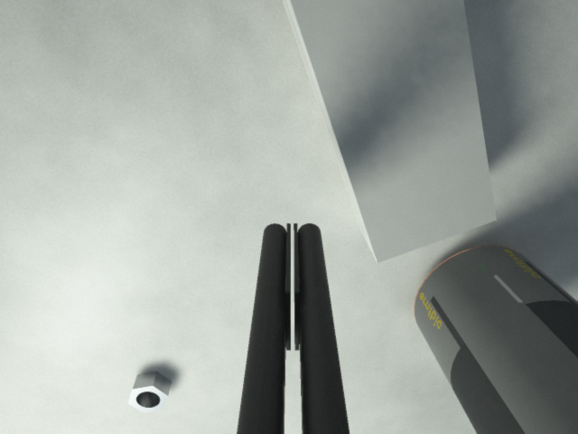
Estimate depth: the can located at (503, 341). Roughly 5.8 inches.
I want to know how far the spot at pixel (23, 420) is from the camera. Roughly 8.9 inches.
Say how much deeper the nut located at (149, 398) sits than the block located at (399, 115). Roughly 3.4 inches.
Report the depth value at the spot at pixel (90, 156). Roughly 6.4 inches.
